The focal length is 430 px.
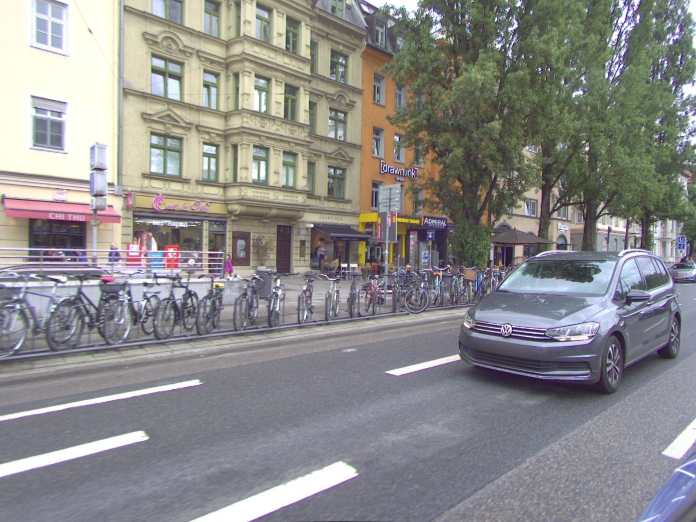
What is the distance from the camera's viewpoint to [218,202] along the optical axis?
20.5m

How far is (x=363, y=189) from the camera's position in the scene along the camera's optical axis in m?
27.0

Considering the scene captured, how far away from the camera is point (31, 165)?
1600 cm

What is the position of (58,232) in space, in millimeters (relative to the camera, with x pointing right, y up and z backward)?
(-12589, 1199, -18629)

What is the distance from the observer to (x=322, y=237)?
29070mm

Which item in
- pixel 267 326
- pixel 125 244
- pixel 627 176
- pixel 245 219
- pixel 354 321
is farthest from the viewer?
pixel 627 176

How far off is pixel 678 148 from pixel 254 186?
114 feet

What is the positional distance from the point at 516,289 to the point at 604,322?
130 cm

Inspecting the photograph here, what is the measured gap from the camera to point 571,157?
2593 cm

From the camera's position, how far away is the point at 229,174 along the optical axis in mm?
20824

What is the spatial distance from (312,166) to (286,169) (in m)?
2.81

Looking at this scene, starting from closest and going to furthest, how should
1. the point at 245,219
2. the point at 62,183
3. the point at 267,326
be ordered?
the point at 267,326 < the point at 62,183 < the point at 245,219

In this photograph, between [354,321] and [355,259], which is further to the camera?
[355,259]

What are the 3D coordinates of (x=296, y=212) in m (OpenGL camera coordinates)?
(-2.74, 2.48, -22.60)

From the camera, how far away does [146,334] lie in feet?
25.2

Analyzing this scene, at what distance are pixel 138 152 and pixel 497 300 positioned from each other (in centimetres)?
1748

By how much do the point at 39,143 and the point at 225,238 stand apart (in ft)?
26.9

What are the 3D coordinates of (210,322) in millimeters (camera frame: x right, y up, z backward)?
(-2776, -1196, -8704)

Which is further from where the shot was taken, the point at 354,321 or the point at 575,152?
the point at 575,152

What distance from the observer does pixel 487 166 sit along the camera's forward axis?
21.3m

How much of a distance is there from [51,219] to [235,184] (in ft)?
24.7

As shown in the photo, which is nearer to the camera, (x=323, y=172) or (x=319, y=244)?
(x=323, y=172)

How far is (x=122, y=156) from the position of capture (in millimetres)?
17982
